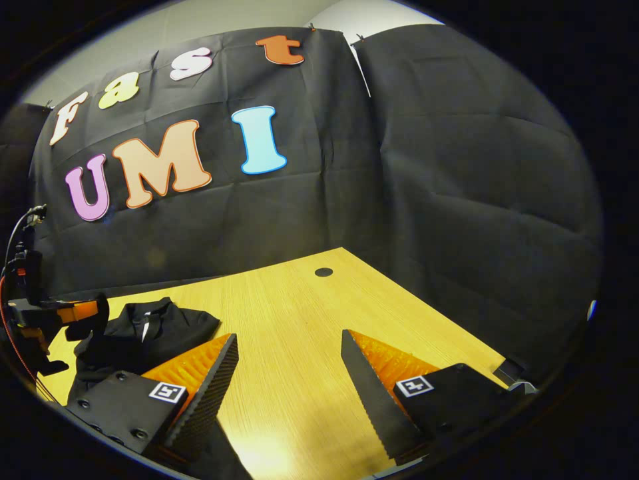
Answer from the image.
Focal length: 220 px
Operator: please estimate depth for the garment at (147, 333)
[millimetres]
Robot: Measured from the camera, the garment at (147, 333) is 366mm away.
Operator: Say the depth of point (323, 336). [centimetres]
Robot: The camera is separated from point (323, 336) by 37.1cm.
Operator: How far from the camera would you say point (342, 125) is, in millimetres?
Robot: The distance between the lens and point (342, 125) is 739mm.
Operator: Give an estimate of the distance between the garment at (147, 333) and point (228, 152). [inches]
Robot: The garment at (147, 333) and point (228, 152) are 27.8in apart.
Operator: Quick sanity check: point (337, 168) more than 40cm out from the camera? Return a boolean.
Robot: True
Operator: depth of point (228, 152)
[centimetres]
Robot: The camera is separated from point (228, 152) by 68.4cm.
